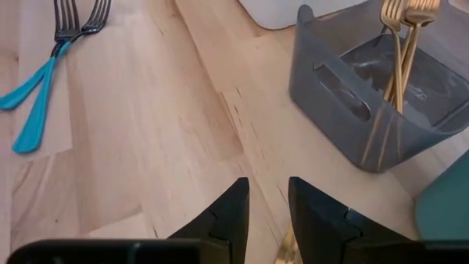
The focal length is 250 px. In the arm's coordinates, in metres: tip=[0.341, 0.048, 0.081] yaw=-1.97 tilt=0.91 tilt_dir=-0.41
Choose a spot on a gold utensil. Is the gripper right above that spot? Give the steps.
Gold utensil: pixel (284, 262)
Going straight down, the gripper lands at: (260, 233)
Error right in the image ≈ 0.016 m
Error up in the image ≈ -0.020 m
Image right, in the arm's axes = (cos(yaw), sin(yaw)) = (cos(-1.97), sin(-1.97)) = (-0.389, -0.921)
Image up, in the arm's axes = (-sin(yaw), cos(yaw)) = (0.921, -0.389)
Move = error right × image right + error up × image up = 0.016 × (-0.389, -0.921) + (-0.020) × (0.921, -0.389) = (-0.025, -0.007) m
Target = tip + move = (0.341, 0.048) + (-0.025, -0.007) = (0.316, 0.041) m
Distance to move = √((-0.025)² + (-0.007)²) = 0.026 m
Lined up (within 0.02 m)? 0.026 ≥ 0.02, so no
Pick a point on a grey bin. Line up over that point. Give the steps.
Grey bin: pixel (367, 117)
Going straight down, the gripper lands at: (260, 233)
Error right in the image ≈ 0.079 m
Error up in the image ≈ 0.075 m
Image right, in the arm's axes = (cos(yaw), sin(yaw)) = (cos(-1.97), sin(-1.97)) = (-0.389, -0.921)
Image up, in the arm's axes = (-sin(yaw), cos(yaw)) = (0.921, -0.389)
Move = error right × image right + error up × image up = 0.079 × (-0.389, -0.921) + 0.075 × (0.921, -0.389) = (0.038, -0.102) m
Target = tip + move = (0.341, 0.048) + (0.038, -0.102) = (0.379, -0.054) m
Distance to move = √(0.038² + (-0.102)²) = 0.109 m
Lined up before the move (within 0.02 m)? 0.109 ≥ 0.02, so no
